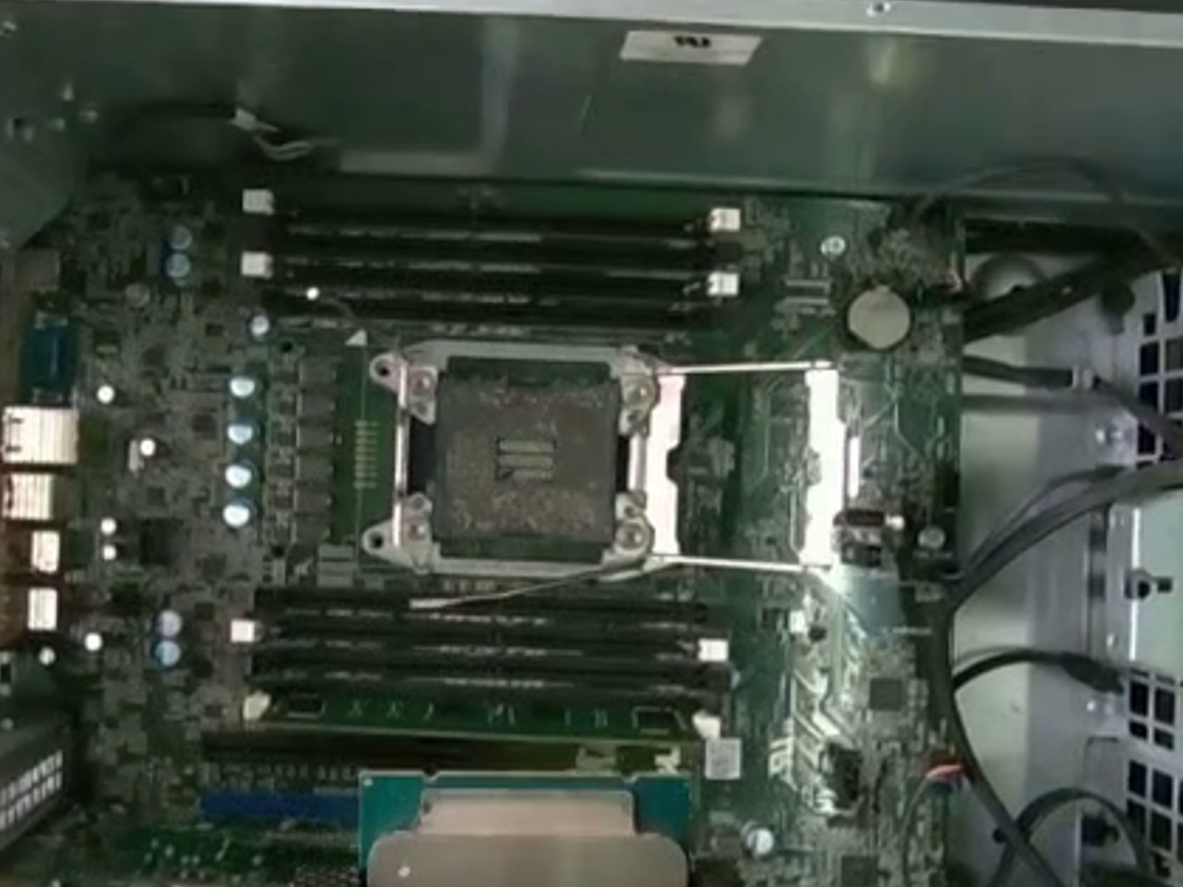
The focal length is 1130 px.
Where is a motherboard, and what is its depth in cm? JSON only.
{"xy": [402, 475], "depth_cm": 36.1}
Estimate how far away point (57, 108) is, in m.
0.297
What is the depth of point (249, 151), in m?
0.349
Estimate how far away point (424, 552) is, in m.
0.363
